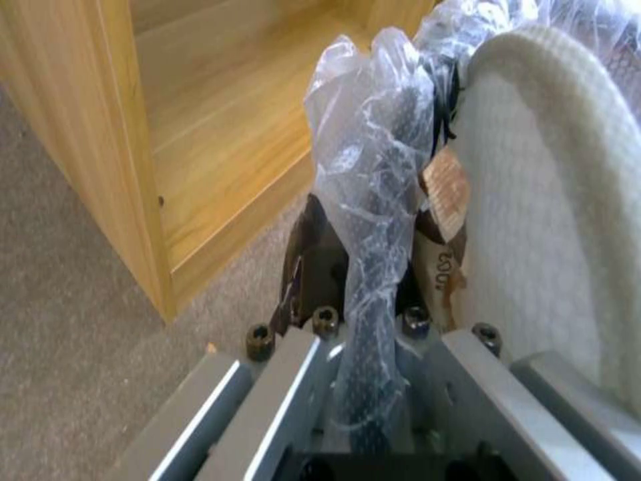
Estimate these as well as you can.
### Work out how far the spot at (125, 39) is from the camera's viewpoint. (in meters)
0.207

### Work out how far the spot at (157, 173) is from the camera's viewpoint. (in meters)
0.411

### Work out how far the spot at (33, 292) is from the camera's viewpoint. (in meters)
0.403

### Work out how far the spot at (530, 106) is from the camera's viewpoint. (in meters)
0.092

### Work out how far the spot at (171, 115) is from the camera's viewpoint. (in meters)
0.455

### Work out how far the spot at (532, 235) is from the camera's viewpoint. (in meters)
0.095

